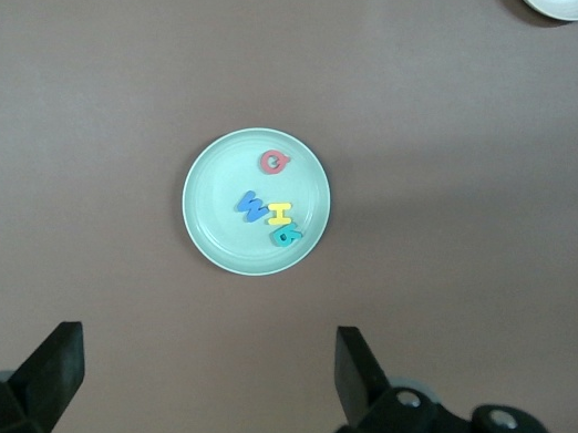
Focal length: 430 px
Along the tool axis, the mint green plate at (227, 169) sits beyond the tool tip by 43 cm.
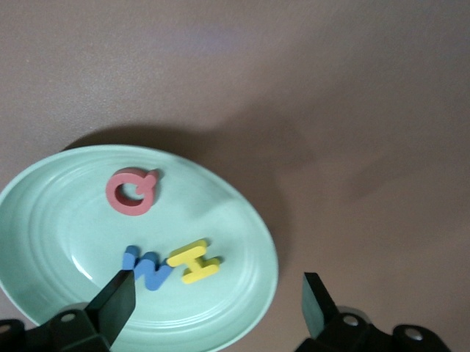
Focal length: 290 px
Along the tool axis, the mint green plate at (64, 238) sits beyond the tool tip by 5 cm.
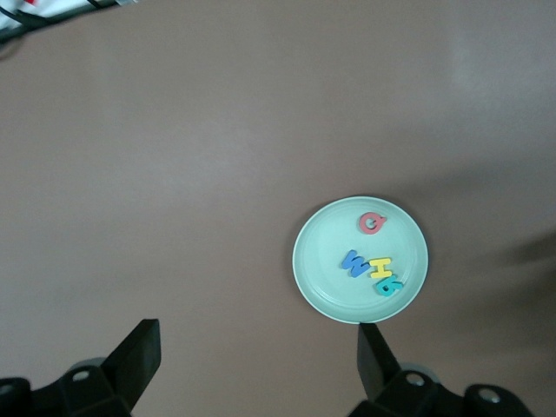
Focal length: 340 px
Along the tool axis, the mint green plate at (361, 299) sits beyond the tool tip by 36 cm.
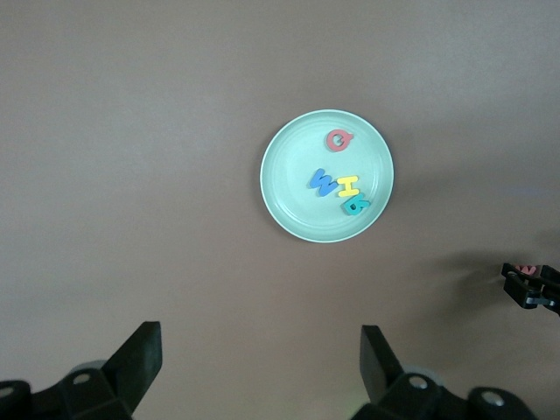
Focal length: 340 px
Along the tool axis, the mint green plate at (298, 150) sits beyond the tool tip by 37 cm.
